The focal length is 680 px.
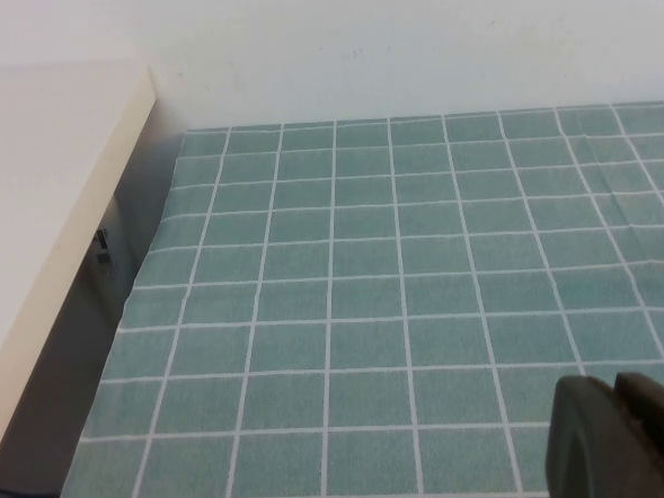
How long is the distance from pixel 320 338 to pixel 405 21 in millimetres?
288

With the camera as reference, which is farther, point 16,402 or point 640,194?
point 640,194

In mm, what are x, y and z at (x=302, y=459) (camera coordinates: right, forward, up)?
(-15, 353, -108)

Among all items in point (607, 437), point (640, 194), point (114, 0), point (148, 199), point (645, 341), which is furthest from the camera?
point (148, 199)

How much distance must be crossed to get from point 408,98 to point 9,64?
341 mm

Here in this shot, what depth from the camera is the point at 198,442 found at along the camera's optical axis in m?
0.365

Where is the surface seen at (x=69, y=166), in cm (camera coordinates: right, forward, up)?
(-17.8, 47.2, 5.6)

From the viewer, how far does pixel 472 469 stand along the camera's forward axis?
341mm

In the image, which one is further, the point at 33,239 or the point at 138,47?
the point at 138,47

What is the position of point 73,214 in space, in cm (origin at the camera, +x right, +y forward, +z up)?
(-16.2, 43.6, 2.2)

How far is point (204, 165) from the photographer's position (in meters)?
0.573

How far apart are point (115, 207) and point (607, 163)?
1.376 ft

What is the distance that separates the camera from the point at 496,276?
44.4 cm

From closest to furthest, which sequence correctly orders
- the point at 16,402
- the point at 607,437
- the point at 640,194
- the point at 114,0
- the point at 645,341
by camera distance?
the point at 607,437 < the point at 16,402 < the point at 645,341 < the point at 640,194 < the point at 114,0

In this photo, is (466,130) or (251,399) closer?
(251,399)

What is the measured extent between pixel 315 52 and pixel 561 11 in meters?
0.202

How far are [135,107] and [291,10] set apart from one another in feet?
0.485

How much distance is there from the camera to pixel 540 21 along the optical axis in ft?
1.833

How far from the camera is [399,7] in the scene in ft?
1.808

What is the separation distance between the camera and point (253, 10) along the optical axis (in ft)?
1.819

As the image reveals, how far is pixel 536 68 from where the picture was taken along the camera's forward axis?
58.5 centimetres

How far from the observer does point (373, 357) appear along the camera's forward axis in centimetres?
40.0

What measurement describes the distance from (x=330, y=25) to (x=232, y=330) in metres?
0.277
